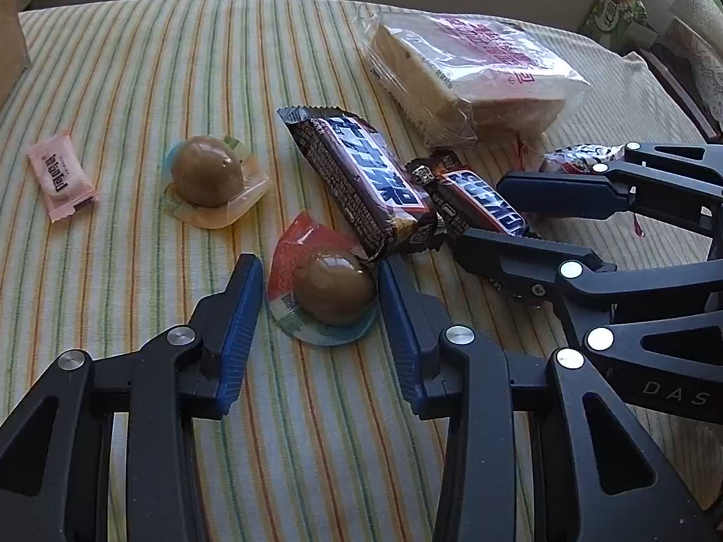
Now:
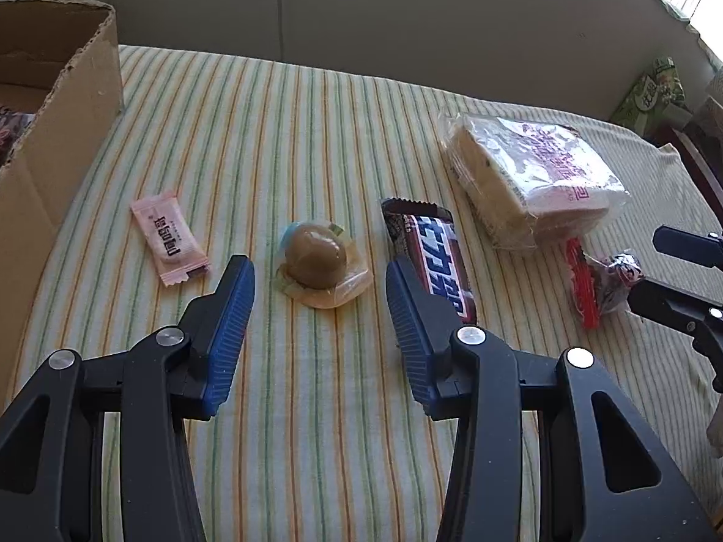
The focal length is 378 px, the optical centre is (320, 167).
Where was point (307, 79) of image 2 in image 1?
[211, 6]
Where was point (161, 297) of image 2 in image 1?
[51, 236]
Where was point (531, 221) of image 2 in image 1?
[463, 107]
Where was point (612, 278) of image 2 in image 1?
[578, 173]
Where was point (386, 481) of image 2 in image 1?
[309, 437]
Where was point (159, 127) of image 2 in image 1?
[60, 75]
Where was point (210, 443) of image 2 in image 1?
hidden
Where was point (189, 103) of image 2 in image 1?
[91, 48]
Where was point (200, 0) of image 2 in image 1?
out of view
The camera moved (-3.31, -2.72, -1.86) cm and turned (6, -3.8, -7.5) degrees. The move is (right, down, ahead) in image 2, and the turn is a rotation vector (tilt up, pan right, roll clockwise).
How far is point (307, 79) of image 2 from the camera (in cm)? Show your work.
In image 1: (211, 6)
Lens distortion: too large to triangulate
Depth by eye ≈ 25.6 cm
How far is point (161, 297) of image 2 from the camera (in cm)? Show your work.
In image 1: (51, 236)
Lens distortion: too large to triangulate
Depth by eye ≈ 13.7 cm
